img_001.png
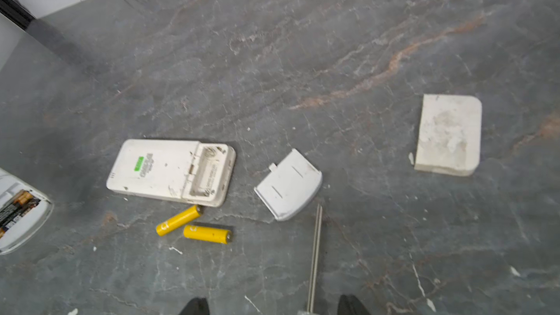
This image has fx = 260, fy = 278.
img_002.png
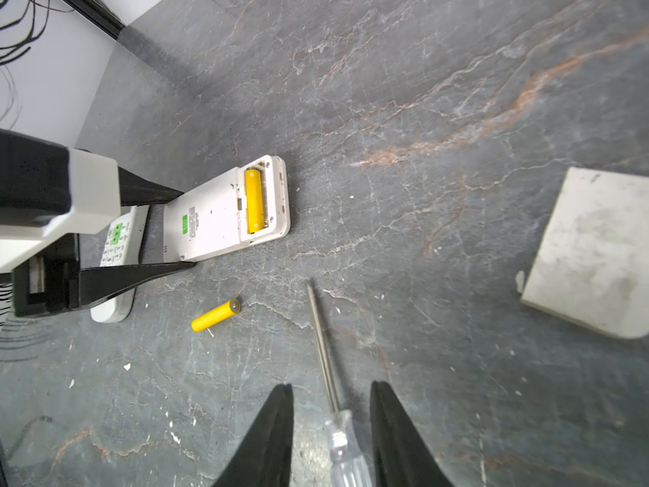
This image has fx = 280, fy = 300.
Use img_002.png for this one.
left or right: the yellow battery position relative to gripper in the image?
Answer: Left
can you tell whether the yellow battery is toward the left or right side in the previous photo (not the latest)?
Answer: Left
